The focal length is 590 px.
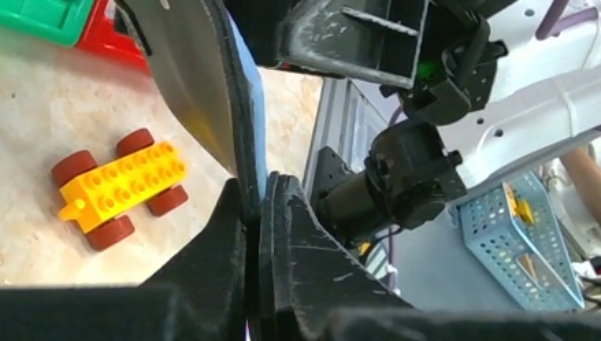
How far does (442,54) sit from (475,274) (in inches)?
23.32

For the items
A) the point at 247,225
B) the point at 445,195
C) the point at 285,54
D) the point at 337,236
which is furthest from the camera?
the point at 337,236

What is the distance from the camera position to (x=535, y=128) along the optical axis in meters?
0.515

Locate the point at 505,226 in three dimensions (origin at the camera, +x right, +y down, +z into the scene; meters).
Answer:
(0.297, 0.080, 0.890)

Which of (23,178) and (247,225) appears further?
(23,178)

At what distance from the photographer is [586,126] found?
0.509 meters

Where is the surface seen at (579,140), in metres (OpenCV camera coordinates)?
(0.344, -0.039, 0.748)

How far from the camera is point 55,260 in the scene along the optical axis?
13.74 inches

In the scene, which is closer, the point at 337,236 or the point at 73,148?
the point at 73,148

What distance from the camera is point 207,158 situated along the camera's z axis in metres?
0.519

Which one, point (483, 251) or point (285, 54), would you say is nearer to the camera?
point (285, 54)

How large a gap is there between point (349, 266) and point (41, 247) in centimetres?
30.2

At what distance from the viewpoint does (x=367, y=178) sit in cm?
59.2

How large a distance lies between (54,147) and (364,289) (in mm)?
388

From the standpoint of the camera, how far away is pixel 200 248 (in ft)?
0.324

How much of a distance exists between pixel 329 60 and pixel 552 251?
0.893 meters

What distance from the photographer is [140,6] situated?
0.163 meters

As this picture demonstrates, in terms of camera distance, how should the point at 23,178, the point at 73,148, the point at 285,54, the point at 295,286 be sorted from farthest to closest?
the point at 73,148 → the point at 23,178 → the point at 285,54 → the point at 295,286

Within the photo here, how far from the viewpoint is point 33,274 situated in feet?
1.095

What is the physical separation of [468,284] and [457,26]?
0.569 m

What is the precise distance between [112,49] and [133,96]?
0.181 feet

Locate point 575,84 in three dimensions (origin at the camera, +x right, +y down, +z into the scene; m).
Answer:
(0.227, -0.072, 0.496)

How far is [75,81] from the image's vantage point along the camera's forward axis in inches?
16.86
